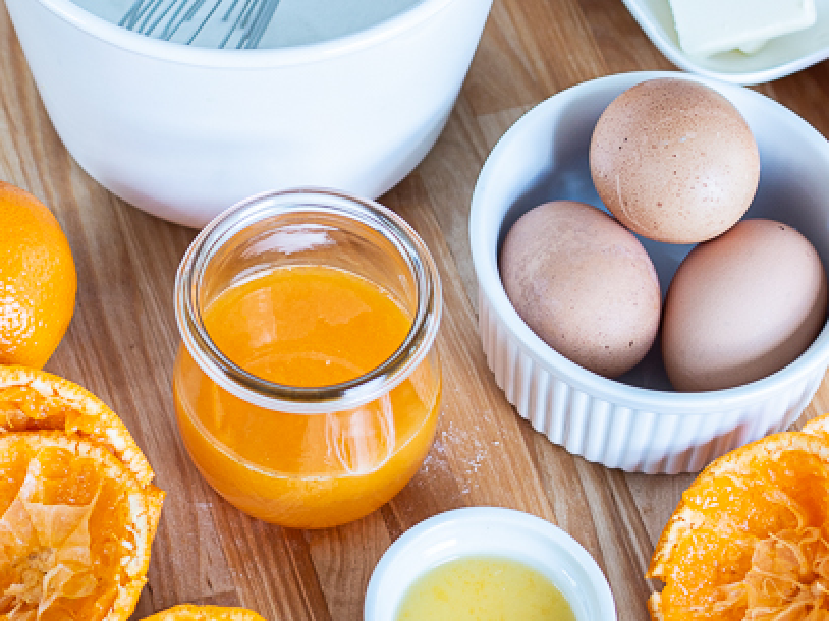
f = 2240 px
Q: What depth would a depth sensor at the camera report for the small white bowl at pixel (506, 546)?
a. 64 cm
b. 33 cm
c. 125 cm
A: a
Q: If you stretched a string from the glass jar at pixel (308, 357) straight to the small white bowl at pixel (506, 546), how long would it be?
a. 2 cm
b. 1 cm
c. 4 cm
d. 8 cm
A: d
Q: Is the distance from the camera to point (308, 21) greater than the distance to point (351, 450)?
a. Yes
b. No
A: a
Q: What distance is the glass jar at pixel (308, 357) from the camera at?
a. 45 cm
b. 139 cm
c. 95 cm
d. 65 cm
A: d
